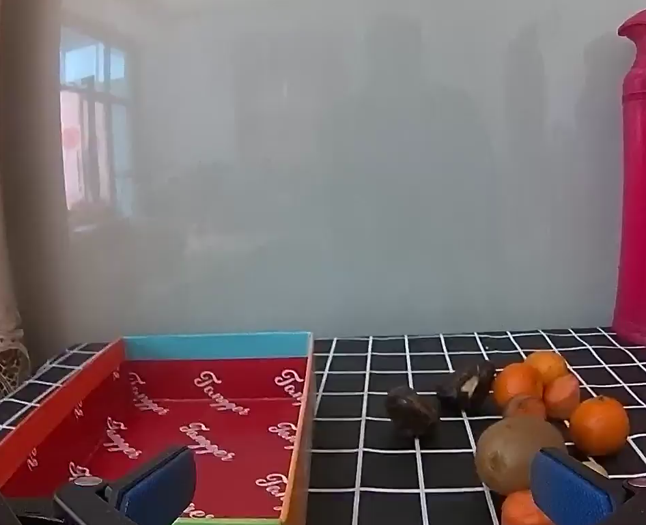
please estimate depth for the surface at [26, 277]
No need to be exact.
The depth is 64 centimeters.
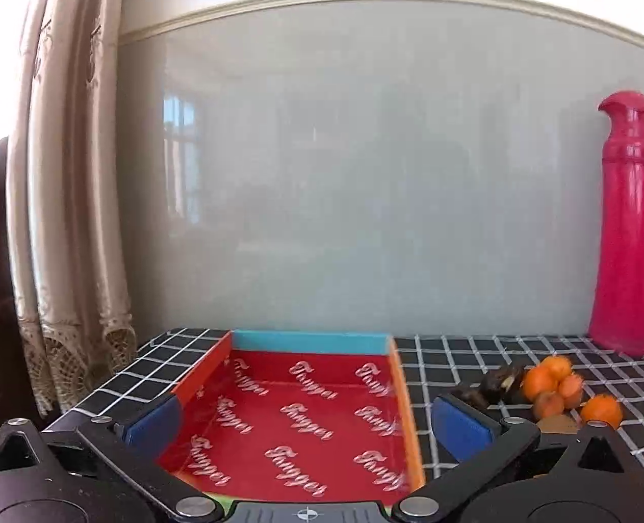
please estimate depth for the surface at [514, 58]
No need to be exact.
The depth is 49 centimeters.
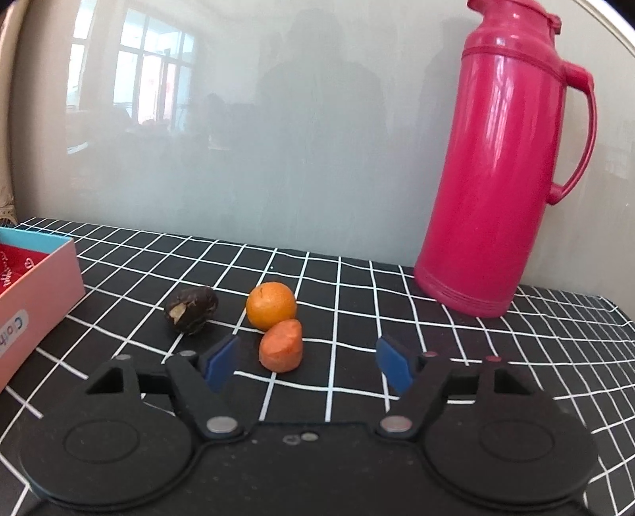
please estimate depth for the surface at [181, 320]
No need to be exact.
The depth is 20 centimeters.
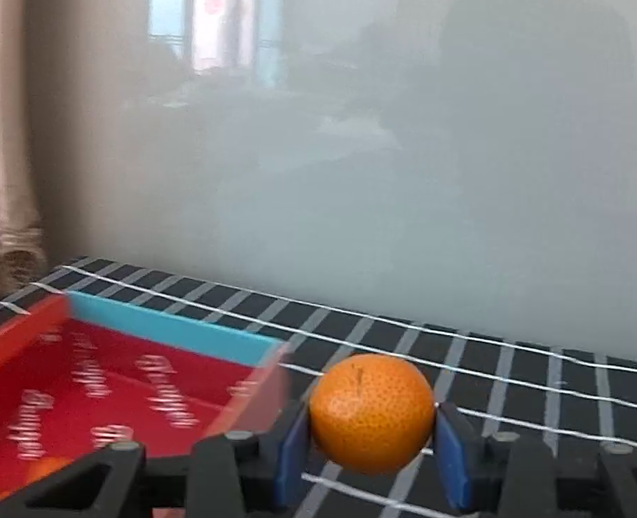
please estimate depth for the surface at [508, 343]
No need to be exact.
The depth is 39 centimeters.
